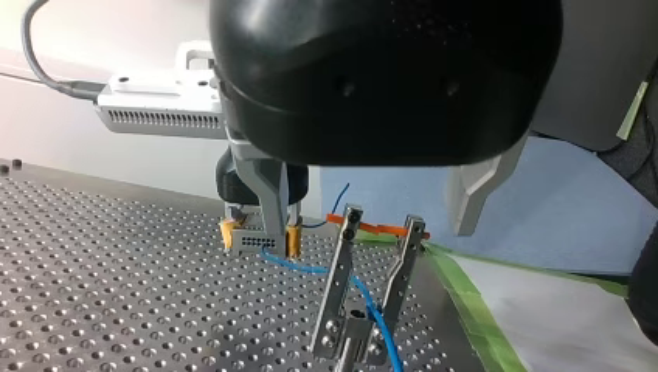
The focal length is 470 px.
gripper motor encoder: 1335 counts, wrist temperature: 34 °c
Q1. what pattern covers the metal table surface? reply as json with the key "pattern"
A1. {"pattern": "rows of small round holes"}

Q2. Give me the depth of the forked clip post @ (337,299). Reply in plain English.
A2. Estimated at 18.2 cm.

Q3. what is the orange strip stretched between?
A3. the orange strip runs between the upper ends of the two arms of the forked metal stand.

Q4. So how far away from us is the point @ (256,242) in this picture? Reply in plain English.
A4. Roughly 38.6 cm.

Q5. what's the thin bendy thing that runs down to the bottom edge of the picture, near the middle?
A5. it's a blue cable.

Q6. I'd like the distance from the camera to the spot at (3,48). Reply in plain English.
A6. 112.0 cm.

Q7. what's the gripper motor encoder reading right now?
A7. the gripper motor encoder reads 1335 counts.

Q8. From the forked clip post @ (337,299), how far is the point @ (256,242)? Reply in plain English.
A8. Best guess: 21.4 cm.

